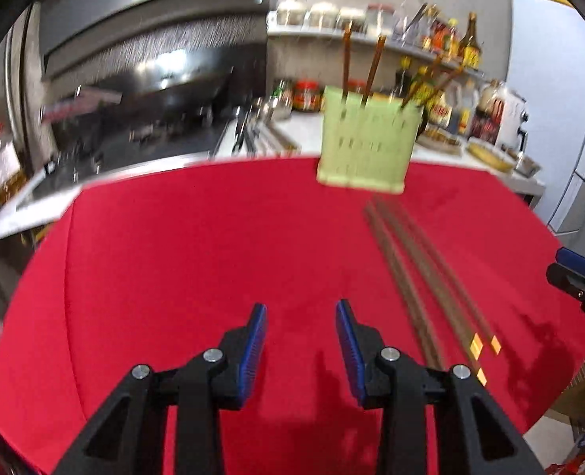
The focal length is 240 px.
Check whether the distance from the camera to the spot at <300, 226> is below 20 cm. no
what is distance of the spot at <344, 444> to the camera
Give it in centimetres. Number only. 11.4
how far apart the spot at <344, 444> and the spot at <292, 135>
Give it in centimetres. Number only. 57.9
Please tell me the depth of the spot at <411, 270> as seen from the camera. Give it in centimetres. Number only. 23.0
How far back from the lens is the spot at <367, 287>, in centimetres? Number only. 21.5
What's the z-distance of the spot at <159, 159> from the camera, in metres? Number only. 0.432
